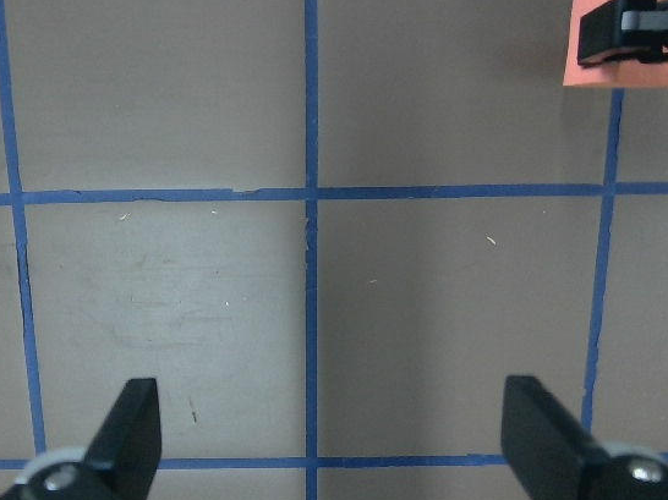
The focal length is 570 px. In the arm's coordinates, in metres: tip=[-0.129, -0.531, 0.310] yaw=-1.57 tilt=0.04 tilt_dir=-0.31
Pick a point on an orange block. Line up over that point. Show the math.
Orange block: at (628, 73)
Spot straight below the gripper: (306, 234)
Offset right in the picture ≈ 0.198 m
Offset up in the picture ≈ 0.110 m
Picture right, in the arm's axes = (cos(yaw), sin(yaw)) = (cos(-1.57), sin(-1.57)) = (0.001, -1.000)
Picture up, in the arm's axes = (-sin(yaw), cos(yaw)) = (1.000, 0.001)
Move = offset right · picture right + offset up · picture up = 0.198 · (0.001, -1.000) + 0.110 · (1.000, 0.001) = (0.110, -0.198) m
New position = tip + move = (-0.129, -0.531) + (0.110, -0.198) = (-0.019, -0.729) m
Distance to move = √(0.110² + (-0.198)²) = 0.227 m
Lined up before moving (within 0.02 m)? 0.227 ≥ 0.02, so no
